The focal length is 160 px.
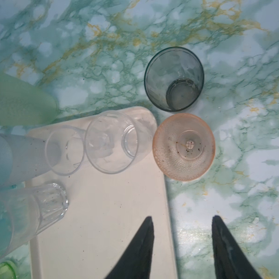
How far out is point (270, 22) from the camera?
0.195m

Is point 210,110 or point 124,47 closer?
point 210,110

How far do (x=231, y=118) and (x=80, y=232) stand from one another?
32.4 centimetres

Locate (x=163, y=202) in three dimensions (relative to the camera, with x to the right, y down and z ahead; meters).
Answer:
(0.042, 0.098, 0.259)

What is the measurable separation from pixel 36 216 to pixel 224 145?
29.5 centimetres

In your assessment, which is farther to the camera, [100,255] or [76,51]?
[76,51]

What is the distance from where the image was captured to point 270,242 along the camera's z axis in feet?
0.634

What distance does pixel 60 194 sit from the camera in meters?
0.331

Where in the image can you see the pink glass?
[184,147]

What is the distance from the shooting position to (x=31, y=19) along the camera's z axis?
0.383 meters

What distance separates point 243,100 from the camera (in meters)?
0.210

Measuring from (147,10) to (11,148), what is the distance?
11.52 inches

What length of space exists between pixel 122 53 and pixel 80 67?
0.088 metres

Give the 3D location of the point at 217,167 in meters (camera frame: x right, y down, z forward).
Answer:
(0.124, 0.042, 0.226)

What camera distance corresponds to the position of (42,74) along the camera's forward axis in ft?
1.219

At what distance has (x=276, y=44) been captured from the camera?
191 millimetres

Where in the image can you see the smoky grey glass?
[174, 78]

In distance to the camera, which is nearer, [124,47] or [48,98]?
[124,47]

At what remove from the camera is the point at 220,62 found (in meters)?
0.226
